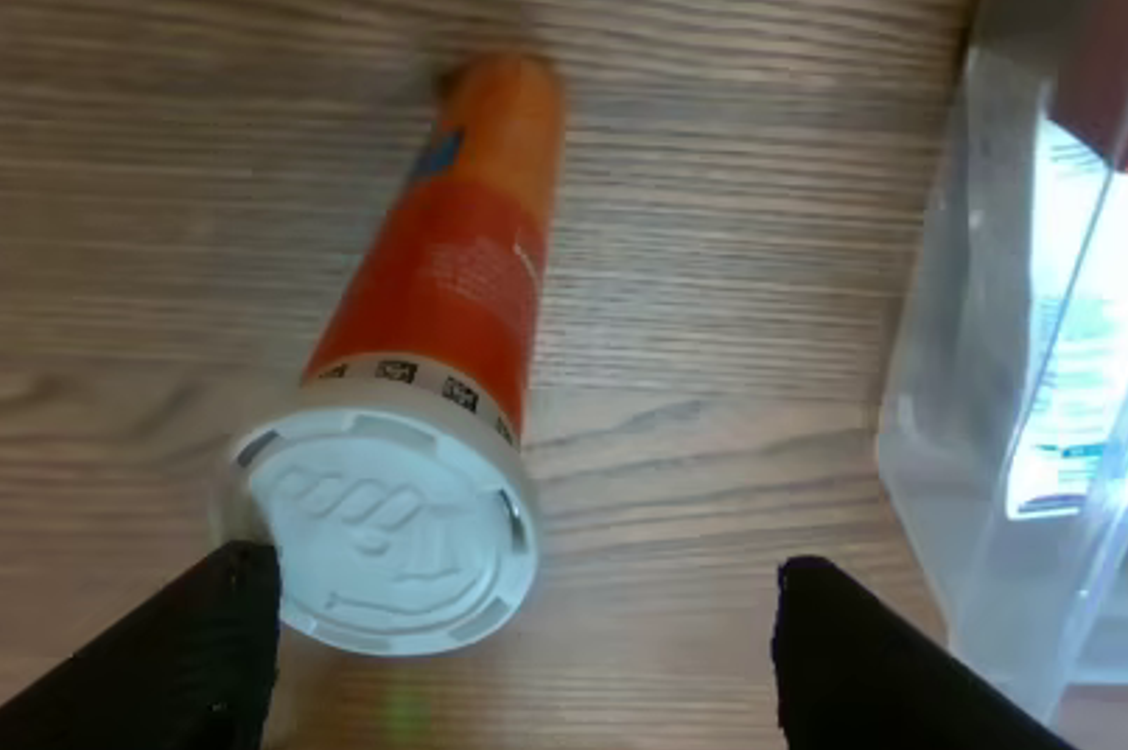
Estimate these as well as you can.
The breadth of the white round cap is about 27 millimetres.
